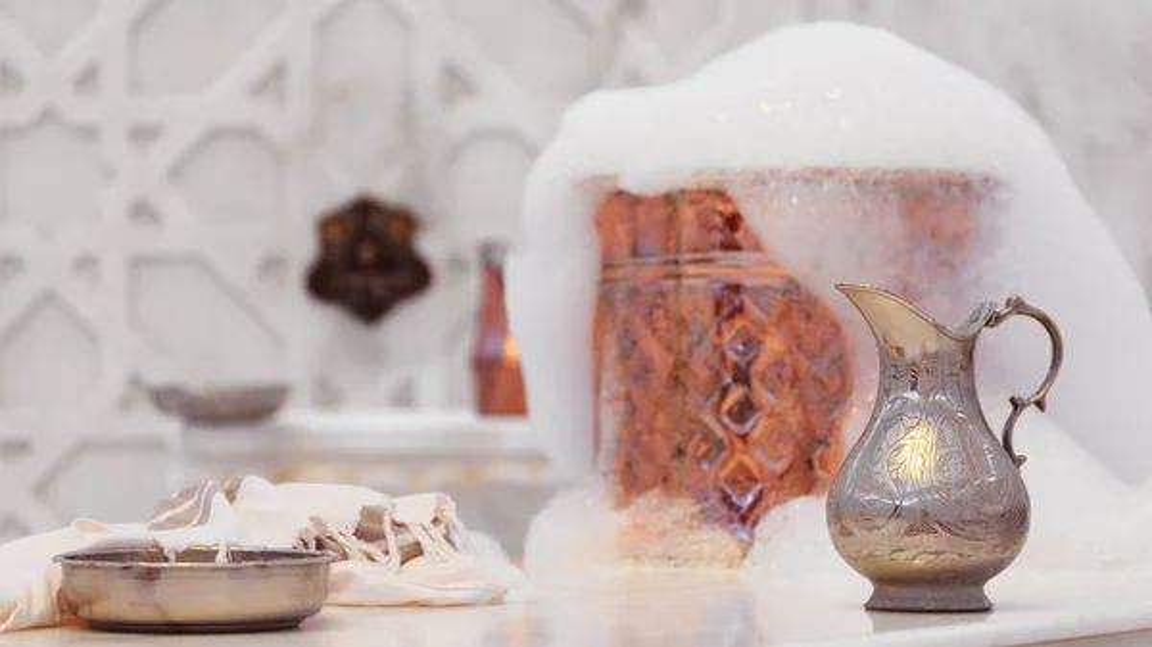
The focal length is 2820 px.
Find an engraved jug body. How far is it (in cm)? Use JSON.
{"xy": [932, 463], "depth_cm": 196.5}
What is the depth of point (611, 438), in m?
2.45
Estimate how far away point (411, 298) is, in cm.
528.6
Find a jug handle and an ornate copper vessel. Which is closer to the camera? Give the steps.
Jug handle: pixel (1049, 379), depth: about 203.4 cm
Ornate copper vessel: pixel (740, 346), depth: about 235.4 cm
Compare the depths: 203.4 < 235.4
Answer: jug handle
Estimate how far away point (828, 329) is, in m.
2.37
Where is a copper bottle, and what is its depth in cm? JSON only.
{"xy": [496, 344], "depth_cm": 447.2}
